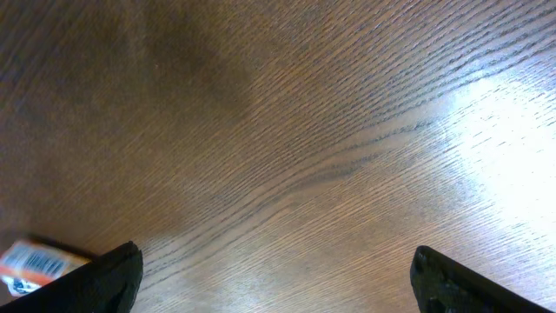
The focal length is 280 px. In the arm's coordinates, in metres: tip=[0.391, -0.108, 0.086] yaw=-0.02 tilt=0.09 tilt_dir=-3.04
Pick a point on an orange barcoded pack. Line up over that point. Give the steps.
Orange barcoded pack: pixel (30, 263)
Going straight down, the gripper lands at: (289, 149)
Error right in the picture ~ -0.205 m
Error up in the picture ~ -0.104 m
Picture right, in the arm's axes = (cos(yaw), sin(yaw)) = (cos(-0.02), sin(-0.02)) = (1.000, -0.020)
Picture up, in the arm's axes = (-sin(yaw), cos(yaw)) = (0.020, 1.000)
Move = error right * picture right + error up * picture up = -0.205 * (1.000, -0.020) + (-0.104) * (0.020, 1.000) = (-0.207, -0.100) m
Target = tip + move = (0.391, -0.108) + (-0.207, -0.100) = (0.184, -0.208) m
Distance to move = sqrt((-0.207)**2 + (-0.100)**2) = 0.230 m
Lined up before the move (within 0.02 m)? 0.230 >= 0.02, so no
